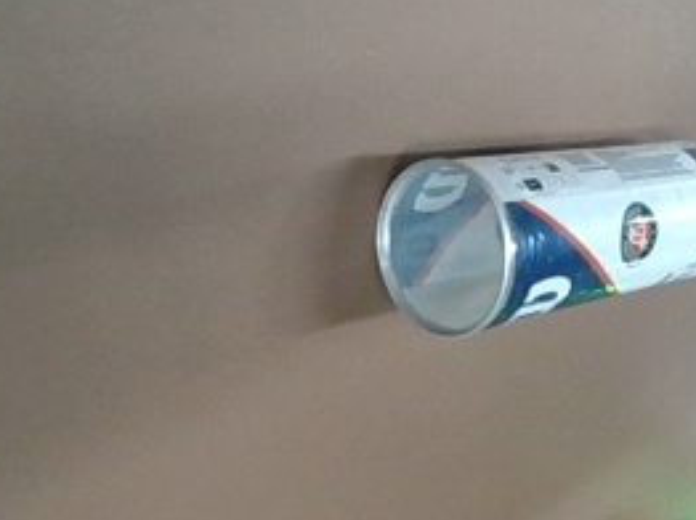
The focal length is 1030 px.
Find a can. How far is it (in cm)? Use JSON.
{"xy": [506, 237], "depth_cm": 41.4}
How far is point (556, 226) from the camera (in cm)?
43.2
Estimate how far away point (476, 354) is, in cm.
54.4
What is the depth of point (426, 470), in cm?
55.1
